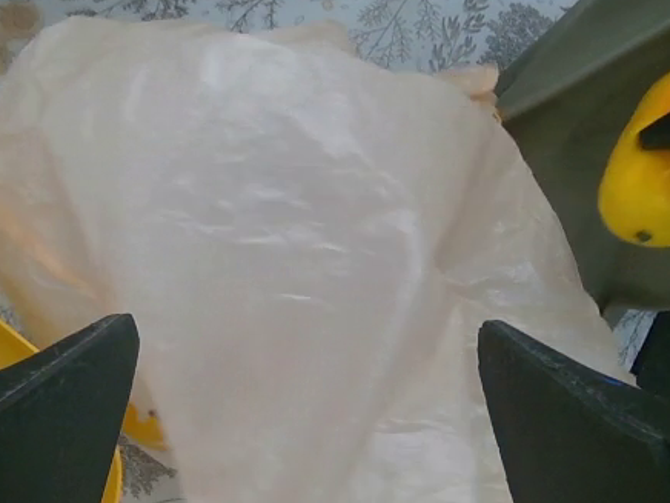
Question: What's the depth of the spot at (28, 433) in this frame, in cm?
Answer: 9.1 cm

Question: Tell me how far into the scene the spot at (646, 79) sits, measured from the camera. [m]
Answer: 0.337 m

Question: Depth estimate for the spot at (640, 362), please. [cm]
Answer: 50.3 cm

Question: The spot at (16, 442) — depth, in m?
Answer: 0.087 m

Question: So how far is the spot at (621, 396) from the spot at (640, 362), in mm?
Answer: 461 mm

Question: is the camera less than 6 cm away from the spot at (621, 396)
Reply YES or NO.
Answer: NO

